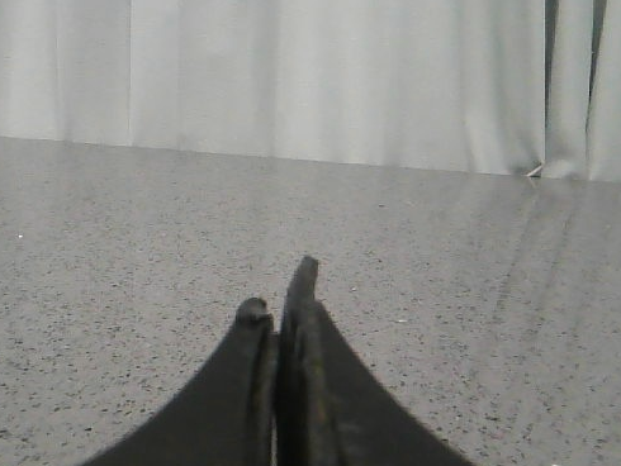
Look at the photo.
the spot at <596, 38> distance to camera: 75.5 cm
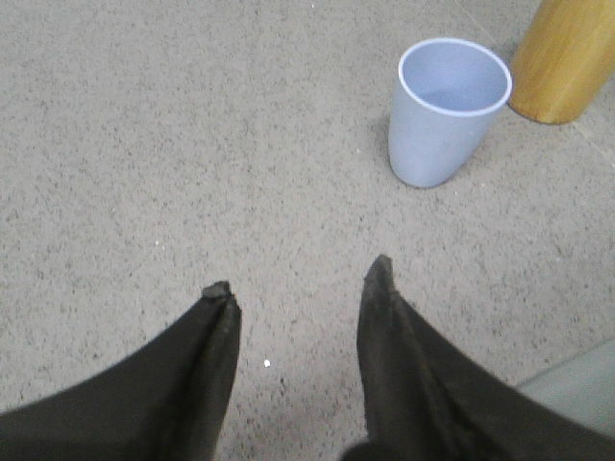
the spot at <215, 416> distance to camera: 9.8 cm
